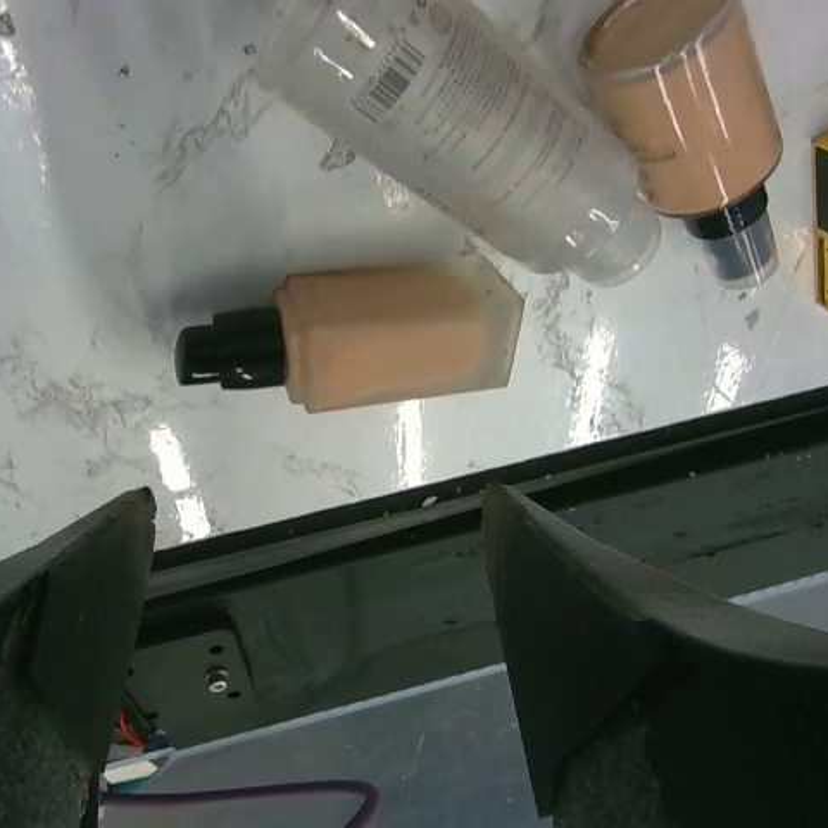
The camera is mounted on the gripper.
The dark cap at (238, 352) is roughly 2 cm across.
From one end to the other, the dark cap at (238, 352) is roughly 3 cm.
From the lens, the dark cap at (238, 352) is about 19 cm away.
